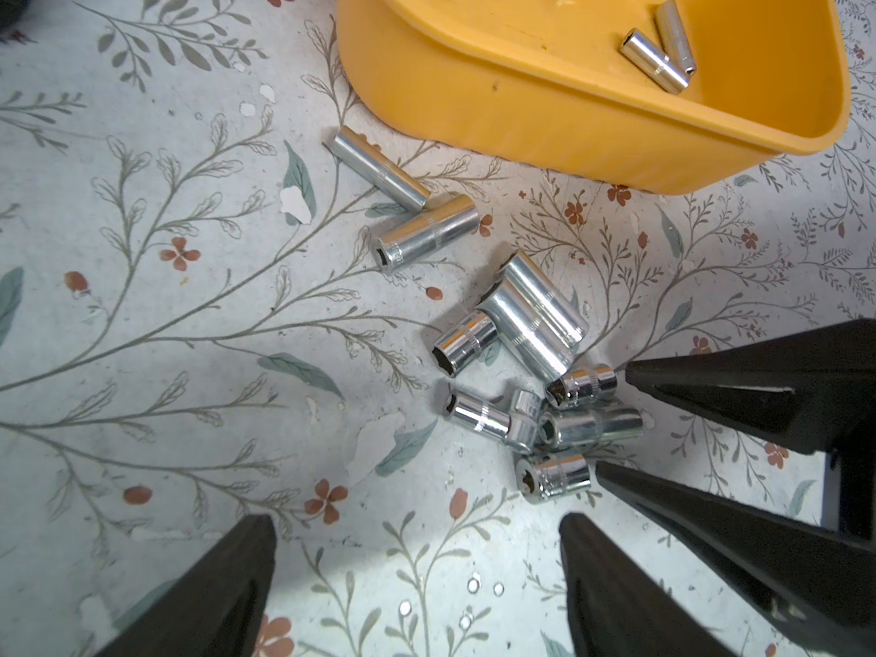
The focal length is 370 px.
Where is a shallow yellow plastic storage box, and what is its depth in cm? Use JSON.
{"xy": [509, 78], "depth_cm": 12.6}
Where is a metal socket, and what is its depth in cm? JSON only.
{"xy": [349, 144], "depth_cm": 15.5}
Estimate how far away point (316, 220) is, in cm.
15.4
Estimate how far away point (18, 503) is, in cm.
11.3
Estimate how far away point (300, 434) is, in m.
0.139
